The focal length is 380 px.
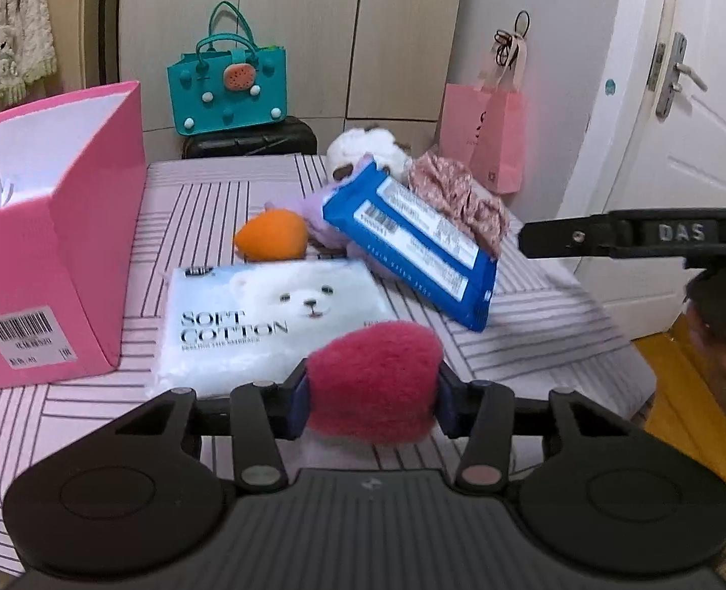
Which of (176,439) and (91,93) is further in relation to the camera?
(91,93)

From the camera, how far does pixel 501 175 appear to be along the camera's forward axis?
2.812 feet

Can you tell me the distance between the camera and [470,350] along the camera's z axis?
22.8 centimetres

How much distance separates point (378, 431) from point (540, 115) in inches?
35.44

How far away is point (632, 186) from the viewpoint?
0.719 m

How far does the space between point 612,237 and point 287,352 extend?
161 millimetres

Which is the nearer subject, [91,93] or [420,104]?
[91,93]

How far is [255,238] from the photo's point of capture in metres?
0.250

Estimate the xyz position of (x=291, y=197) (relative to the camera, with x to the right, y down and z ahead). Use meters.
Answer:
(-0.070, -0.094, 0.354)

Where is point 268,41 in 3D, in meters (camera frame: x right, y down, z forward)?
(-0.275, -0.723, 0.876)

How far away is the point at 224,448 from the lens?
0.513 feet

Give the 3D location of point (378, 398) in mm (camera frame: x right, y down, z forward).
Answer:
(5, 36, 128)

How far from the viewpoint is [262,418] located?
0.083m

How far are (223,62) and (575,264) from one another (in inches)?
40.56

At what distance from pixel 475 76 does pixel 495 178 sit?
0.412 metres

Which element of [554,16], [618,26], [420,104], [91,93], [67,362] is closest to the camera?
[67,362]

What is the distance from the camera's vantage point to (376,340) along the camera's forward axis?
135 millimetres

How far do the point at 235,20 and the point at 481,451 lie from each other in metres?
1.140

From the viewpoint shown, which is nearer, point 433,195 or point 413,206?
point 413,206

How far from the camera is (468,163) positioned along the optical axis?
98.1 cm

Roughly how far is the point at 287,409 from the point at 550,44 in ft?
3.194

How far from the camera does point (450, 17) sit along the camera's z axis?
976 mm

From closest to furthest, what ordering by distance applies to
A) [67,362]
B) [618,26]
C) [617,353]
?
[67,362] → [617,353] → [618,26]
